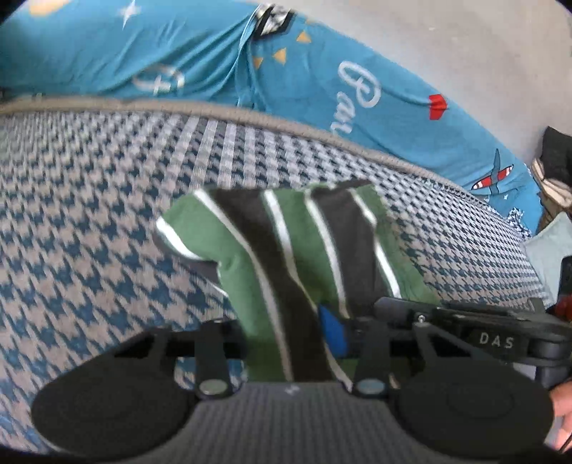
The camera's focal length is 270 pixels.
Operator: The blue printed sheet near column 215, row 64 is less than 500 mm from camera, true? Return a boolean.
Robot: True
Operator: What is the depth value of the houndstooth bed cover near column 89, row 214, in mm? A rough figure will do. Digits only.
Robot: 157
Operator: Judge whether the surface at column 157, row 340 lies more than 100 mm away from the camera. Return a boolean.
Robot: False
